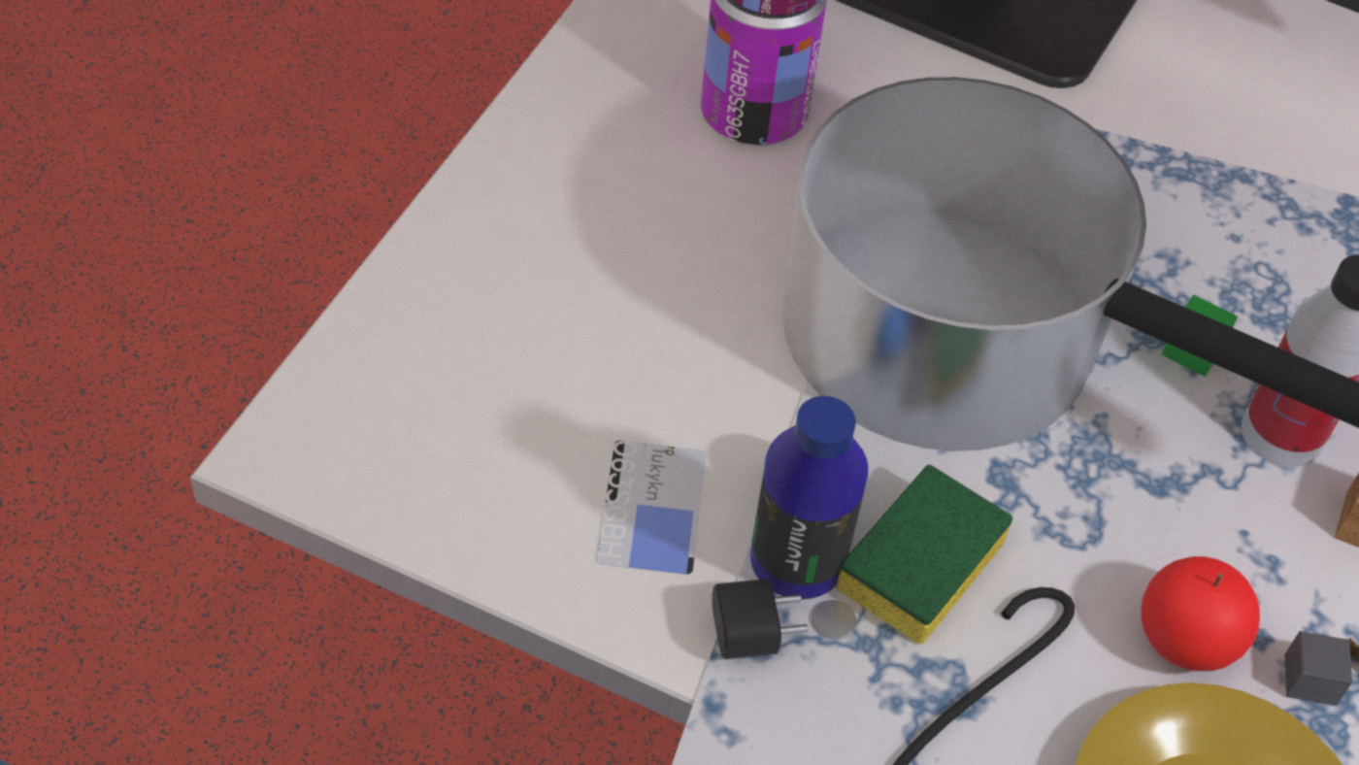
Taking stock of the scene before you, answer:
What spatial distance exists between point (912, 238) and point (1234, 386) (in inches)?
8.64

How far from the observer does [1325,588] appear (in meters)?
1.043

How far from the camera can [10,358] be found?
195.4 cm

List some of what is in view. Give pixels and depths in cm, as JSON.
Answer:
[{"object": "coin", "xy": [834, 619], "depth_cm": 100.8}, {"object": "card", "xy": [652, 508], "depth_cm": 104.9}]

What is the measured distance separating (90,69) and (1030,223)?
1.437 metres

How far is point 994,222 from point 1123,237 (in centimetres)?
12.4

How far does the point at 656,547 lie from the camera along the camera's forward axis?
1033 mm

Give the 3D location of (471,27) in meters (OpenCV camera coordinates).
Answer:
(-0.262, -0.446, 2.322)

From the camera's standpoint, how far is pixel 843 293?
1.026 meters

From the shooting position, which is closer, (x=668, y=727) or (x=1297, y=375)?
(x=1297, y=375)

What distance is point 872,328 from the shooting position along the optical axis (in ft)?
3.367

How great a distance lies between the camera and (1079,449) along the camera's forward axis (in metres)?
1.094

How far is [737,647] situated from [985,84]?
38.3 centimetres

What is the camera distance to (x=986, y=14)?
1.321m

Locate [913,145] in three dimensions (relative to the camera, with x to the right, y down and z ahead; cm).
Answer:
(14.7, -14.9, 115.6)

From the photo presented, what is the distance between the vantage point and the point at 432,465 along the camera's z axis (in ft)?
3.475

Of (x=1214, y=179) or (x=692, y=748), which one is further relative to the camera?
(x=1214, y=179)

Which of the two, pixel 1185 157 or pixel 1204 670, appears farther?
pixel 1185 157
